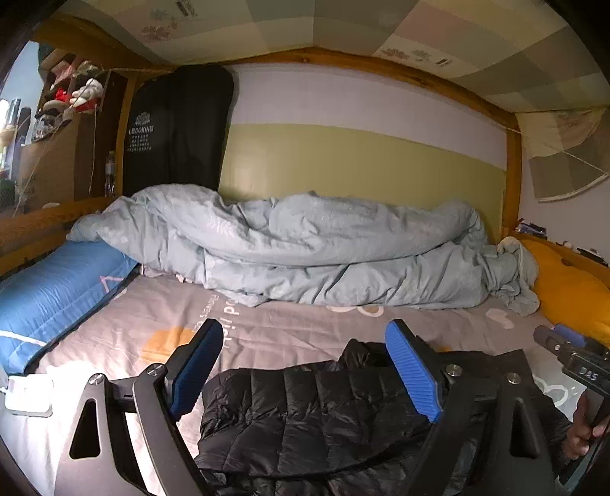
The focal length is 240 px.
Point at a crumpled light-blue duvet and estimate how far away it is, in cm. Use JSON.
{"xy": [297, 244], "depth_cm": 59.2}
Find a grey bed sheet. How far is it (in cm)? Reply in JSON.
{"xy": [290, 324], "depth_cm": 52.6}
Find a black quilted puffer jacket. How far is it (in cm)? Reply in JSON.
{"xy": [317, 416], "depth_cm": 25.5}
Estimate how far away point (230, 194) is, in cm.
93.7
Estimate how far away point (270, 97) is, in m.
0.82
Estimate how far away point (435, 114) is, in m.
0.83
